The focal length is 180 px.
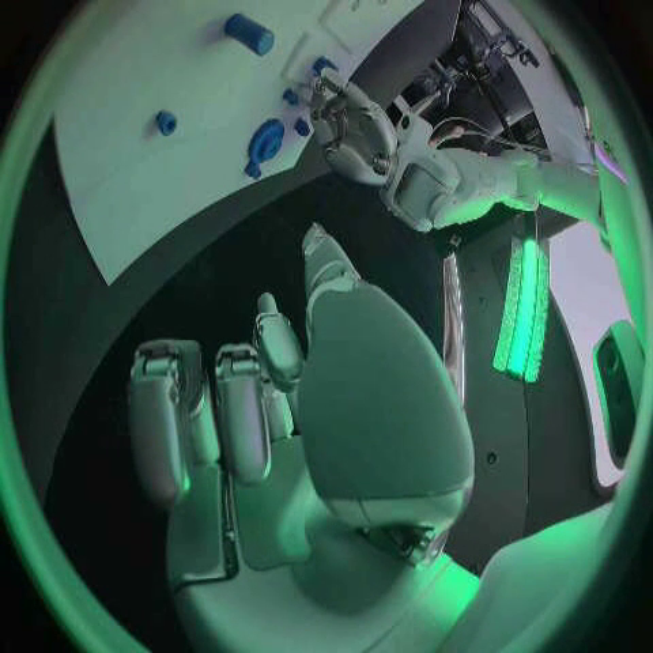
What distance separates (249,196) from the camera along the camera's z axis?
32.1 cm

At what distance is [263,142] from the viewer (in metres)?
0.194

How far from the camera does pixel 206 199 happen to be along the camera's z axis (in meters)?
0.201

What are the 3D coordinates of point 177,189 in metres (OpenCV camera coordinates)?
(-0.158, -0.119, 0.142)

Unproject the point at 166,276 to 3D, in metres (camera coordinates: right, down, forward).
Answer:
(-0.260, -0.066, 0.238)

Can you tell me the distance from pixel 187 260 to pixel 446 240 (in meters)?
3.057

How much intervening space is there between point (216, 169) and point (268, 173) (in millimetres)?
146

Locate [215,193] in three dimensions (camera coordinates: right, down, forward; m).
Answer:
(-0.153, -0.153, 0.212)

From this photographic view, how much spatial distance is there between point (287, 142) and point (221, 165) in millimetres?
147

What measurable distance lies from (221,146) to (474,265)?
9.662 ft

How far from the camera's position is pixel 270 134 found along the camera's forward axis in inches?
7.50

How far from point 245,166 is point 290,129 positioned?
3.67 inches

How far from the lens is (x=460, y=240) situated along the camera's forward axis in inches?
88.76

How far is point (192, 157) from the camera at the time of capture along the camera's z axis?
12.8cm

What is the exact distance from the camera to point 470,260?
6.818 ft

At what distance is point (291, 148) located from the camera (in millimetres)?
290

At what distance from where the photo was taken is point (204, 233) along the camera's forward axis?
270 millimetres
